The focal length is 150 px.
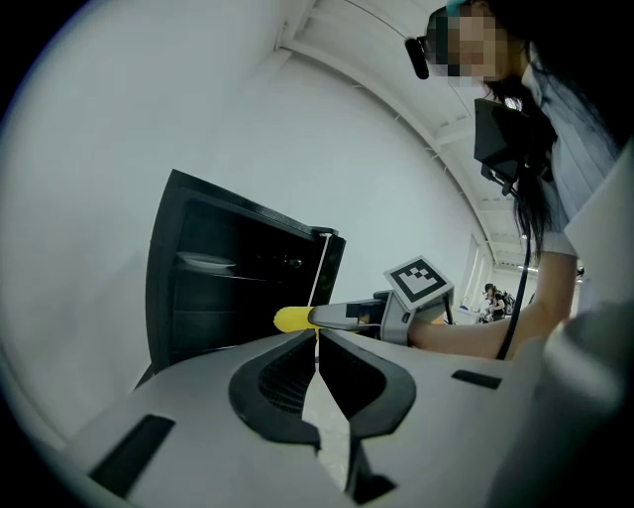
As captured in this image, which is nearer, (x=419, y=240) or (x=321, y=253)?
(x=321, y=253)

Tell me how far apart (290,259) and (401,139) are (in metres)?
1.812

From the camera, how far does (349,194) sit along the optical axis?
111.3cm

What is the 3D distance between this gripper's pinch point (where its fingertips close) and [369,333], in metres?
0.099

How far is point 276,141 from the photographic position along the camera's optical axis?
0.889 m

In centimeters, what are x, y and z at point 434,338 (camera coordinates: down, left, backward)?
(9.9, -13.6, -13.4)

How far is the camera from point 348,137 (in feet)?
3.498

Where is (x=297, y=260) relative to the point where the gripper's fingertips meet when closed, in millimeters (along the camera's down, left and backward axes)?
(-34, 66, -324)

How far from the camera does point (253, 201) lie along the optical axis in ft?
0.873

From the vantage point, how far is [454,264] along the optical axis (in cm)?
187.5

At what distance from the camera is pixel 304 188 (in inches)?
39.11

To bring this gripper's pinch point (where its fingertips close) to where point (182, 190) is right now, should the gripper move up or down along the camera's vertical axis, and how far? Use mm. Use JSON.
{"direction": "up", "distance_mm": 150}

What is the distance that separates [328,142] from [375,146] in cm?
49.5

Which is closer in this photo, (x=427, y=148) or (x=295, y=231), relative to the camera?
(x=295, y=231)

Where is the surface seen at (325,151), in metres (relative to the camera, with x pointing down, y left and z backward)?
(-0.785, -0.062, -1.016)

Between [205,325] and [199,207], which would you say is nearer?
[199,207]

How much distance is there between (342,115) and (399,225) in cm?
114.5

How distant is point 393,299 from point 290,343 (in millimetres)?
133

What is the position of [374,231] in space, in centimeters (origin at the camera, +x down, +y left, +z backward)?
(-18.9, -49.3, -122.8)

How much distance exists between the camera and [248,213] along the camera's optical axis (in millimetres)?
266

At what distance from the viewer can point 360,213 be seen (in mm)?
1160

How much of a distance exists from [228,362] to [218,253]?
42.2 cm

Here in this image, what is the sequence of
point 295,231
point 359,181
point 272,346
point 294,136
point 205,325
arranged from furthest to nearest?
point 359,181 > point 294,136 > point 205,325 > point 295,231 > point 272,346

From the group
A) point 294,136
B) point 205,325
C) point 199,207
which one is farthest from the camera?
point 294,136

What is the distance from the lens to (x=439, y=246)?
5.354ft

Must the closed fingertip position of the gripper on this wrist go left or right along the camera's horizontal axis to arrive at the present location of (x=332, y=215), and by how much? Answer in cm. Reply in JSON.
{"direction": "right", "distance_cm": 10.3}

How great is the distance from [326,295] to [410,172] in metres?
1.667
